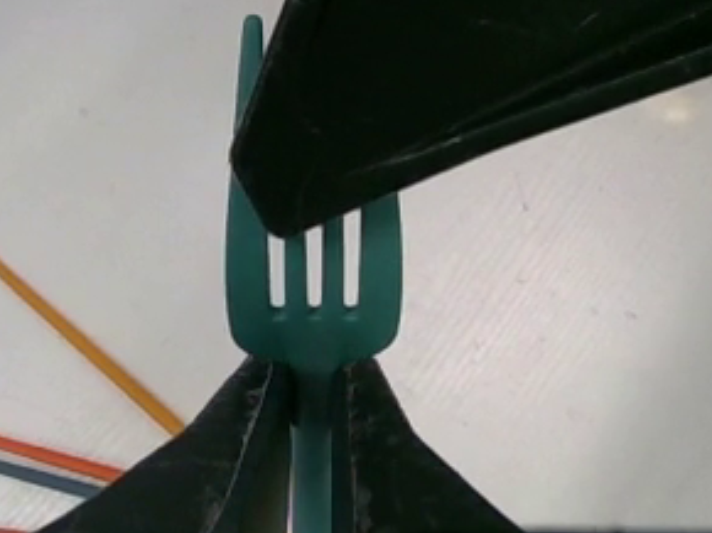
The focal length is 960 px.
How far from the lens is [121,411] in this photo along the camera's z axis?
40.4cm

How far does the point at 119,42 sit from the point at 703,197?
288mm

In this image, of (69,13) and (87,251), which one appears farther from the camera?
(69,13)

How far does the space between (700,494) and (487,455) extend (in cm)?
9.0

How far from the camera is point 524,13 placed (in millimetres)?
97

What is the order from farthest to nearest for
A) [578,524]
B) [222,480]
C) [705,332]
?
[705,332] → [578,524] → [222,480]

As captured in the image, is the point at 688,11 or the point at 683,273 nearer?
the point at 688,11

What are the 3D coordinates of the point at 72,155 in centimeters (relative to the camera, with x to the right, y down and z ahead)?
(-13.1, -5.1, 44.4)

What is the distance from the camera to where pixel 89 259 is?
42.7 cm

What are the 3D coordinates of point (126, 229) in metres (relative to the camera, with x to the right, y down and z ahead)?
(-0.103, -0.017, 0.432)

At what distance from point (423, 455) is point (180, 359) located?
1.061 ft

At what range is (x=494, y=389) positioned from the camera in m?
0.412

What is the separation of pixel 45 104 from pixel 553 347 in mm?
261

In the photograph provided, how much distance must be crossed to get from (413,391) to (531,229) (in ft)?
0.307

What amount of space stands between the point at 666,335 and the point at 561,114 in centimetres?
34.5

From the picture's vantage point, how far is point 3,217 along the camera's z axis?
0.433 metres

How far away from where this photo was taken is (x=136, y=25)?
1.540 feet

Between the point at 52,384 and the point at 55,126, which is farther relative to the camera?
the point at 55,126

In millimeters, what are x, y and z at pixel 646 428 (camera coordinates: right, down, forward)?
(124, 69, 408)

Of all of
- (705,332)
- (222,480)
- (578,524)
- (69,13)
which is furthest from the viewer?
(69,13)

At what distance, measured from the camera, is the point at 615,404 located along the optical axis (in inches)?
16.19

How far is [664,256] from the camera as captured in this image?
0.435m

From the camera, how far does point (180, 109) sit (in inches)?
17.88
